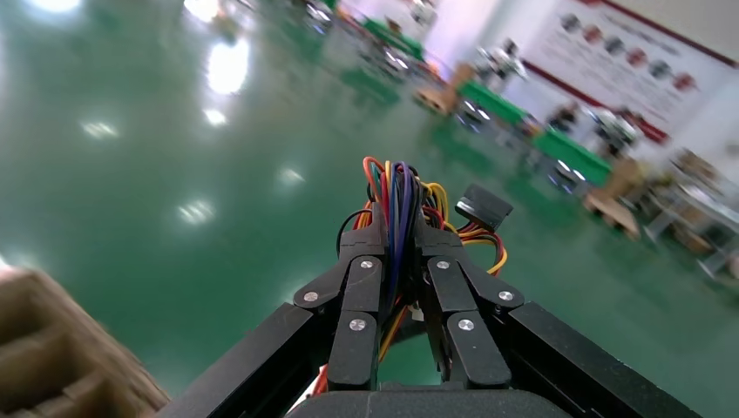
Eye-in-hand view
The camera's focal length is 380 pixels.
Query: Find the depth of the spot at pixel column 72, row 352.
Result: 46.5 centimeters
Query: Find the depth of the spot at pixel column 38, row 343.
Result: 43.9 centimeters
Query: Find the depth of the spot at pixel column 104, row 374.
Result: 44.2 centimeters
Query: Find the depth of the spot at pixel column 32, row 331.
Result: 48.6 centimeters
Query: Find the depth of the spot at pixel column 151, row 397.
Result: 42.5 centimeters
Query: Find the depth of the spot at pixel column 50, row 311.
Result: 46.3 centimeters
